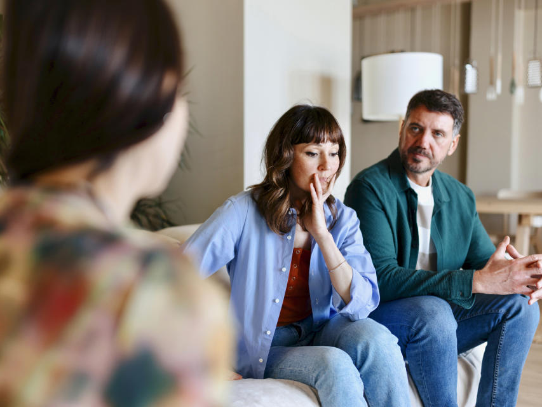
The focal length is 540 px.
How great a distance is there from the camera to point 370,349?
145 centimetres

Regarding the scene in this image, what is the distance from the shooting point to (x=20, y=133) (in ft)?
1.51

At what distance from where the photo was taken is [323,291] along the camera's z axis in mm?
1644

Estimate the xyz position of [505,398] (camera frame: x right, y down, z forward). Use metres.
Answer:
(0.78, 0.64, 1.78)

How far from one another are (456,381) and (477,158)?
4.02m

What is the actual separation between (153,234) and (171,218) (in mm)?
871

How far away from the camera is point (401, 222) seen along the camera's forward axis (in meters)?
1.97

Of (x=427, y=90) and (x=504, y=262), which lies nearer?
(x=504, y=262)

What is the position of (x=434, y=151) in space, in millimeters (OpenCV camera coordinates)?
(623, -199, 2044)

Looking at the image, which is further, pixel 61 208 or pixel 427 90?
pixel 427 90

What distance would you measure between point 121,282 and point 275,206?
4.11 ft

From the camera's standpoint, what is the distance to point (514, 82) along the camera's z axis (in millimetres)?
4039

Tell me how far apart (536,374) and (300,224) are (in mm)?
1735

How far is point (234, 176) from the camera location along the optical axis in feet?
8.14

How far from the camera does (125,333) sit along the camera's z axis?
1.17ft

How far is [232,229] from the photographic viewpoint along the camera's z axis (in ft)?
5.09

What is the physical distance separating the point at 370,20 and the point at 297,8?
3.53m

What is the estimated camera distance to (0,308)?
1.22 ft

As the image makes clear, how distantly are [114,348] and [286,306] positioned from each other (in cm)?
134

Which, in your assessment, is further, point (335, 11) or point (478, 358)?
point (335, 11)

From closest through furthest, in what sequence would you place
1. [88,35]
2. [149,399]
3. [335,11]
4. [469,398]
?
1. [149,399]
2. [88,35]
3. [469,398]
4. [335,11]

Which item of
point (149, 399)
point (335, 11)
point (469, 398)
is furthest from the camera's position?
point (335, 11)

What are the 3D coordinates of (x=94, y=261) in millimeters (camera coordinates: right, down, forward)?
(-122, 40, 369)
